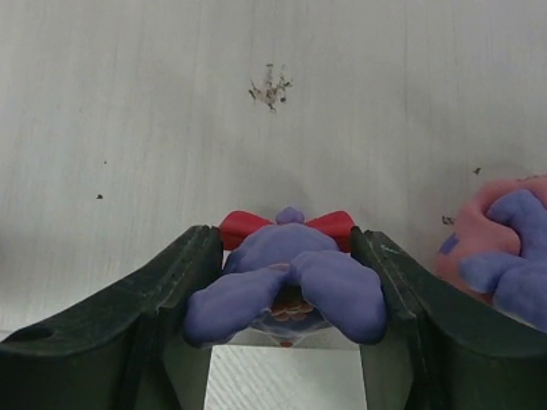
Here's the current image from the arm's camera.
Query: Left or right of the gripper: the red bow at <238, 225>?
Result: Left
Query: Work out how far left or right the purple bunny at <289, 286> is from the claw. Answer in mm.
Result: Right 3 mm
